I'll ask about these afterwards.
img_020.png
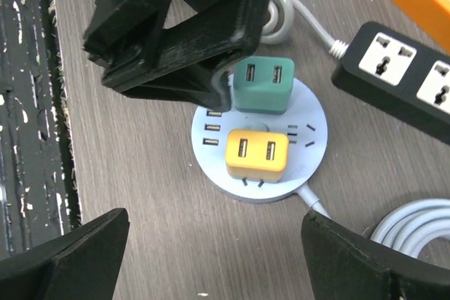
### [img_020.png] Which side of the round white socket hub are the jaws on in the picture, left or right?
Left

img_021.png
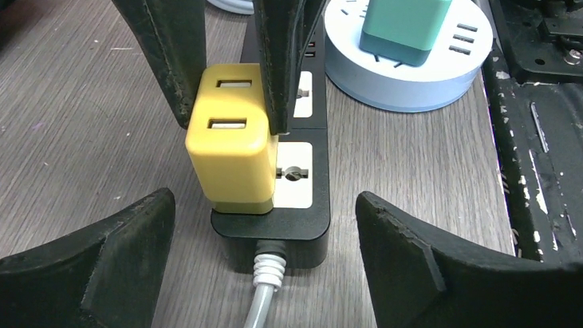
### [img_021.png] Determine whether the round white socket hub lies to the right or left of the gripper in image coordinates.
Right

